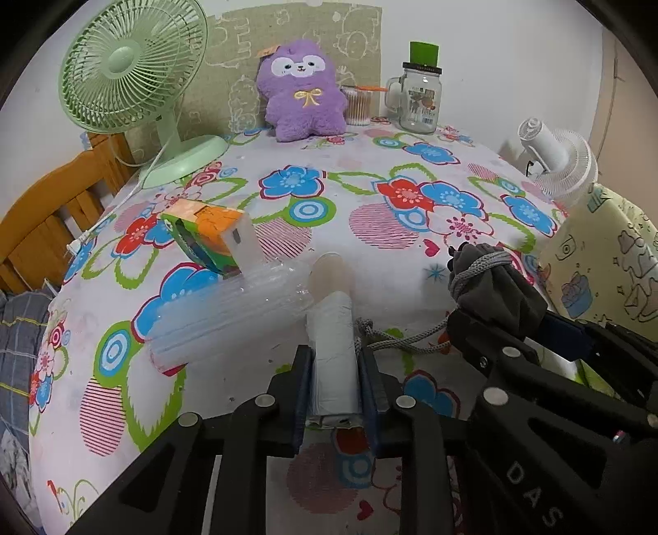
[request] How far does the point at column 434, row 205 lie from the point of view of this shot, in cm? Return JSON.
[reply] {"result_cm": 23}
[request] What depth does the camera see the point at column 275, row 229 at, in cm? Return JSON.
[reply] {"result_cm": 21}
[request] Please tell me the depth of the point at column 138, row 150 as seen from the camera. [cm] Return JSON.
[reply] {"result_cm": 37}
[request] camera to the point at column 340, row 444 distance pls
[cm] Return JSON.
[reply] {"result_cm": 11}
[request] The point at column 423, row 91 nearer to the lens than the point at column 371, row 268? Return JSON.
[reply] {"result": false}
